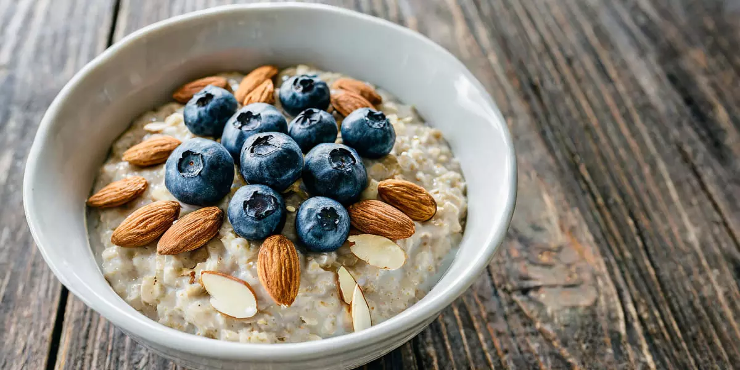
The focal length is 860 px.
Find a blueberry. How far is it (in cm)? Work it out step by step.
Location: (199, 171)
Endpoints: (164, 180), (233, 164)
Size in the image = √((233 − 164)² + (180 − 164)²) = 71 px
True size ≈ 1.9 cm
Depth = focal length × true size / size in the image = 860 × 1.9 / 71 = 23.0 cm
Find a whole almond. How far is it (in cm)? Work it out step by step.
Location: (145, 224)
Endpoints: (112, 243), (179, 204)
Size in the image = √((179 − 112)² + (243 − 204)²) = 78 px
True size ≈ 2.0 cm
Depth = focal length × true size / size in the image = 860 × 2.0 / 78 = 22.1 cm
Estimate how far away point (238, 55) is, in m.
0.281
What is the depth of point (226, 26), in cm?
27.3
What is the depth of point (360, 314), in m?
0.218
